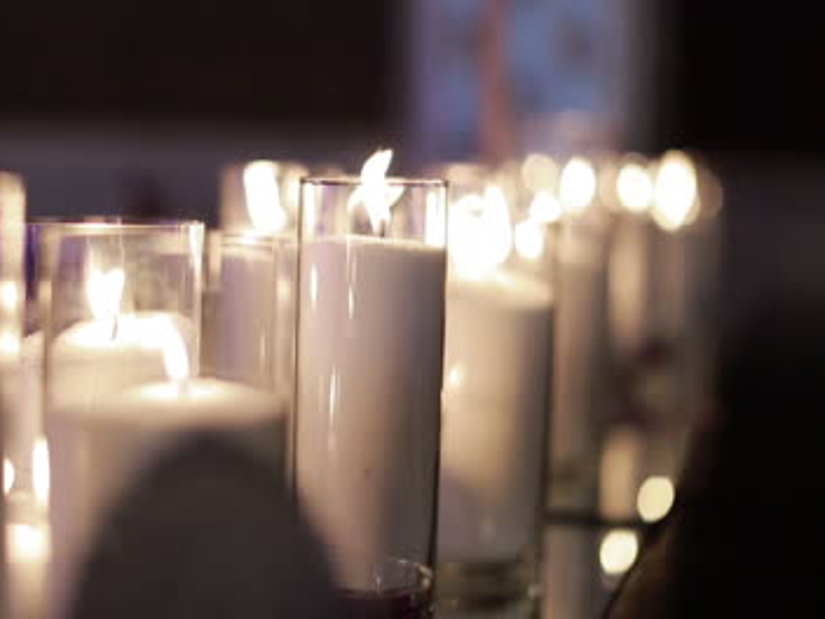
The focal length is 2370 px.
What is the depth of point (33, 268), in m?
1.02
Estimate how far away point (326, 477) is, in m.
1.04
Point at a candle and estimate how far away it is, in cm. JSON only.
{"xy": [366, 378], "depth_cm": 103.8}
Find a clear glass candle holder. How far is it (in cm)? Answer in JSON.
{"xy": [493, 397], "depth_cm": 120.2}
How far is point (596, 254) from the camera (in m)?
1.48
